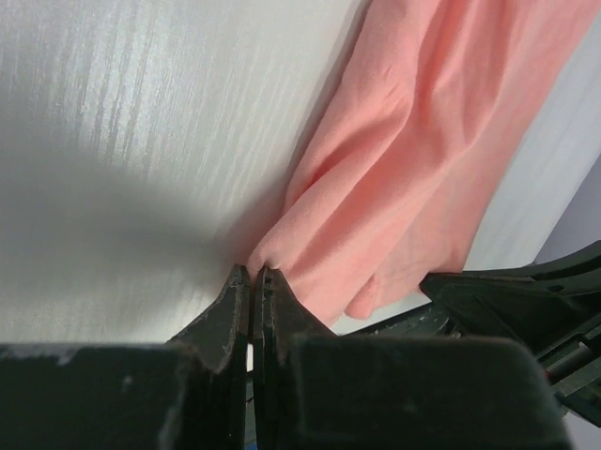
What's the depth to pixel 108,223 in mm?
approx. 105 mm
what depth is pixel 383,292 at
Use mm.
approx. 258 mm
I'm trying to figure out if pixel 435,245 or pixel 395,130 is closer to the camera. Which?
pixel 395,130
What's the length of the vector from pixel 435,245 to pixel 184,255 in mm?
approx. 198 mm
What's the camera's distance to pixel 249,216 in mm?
approx. 145 mm
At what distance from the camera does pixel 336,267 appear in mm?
approx. 180 mm
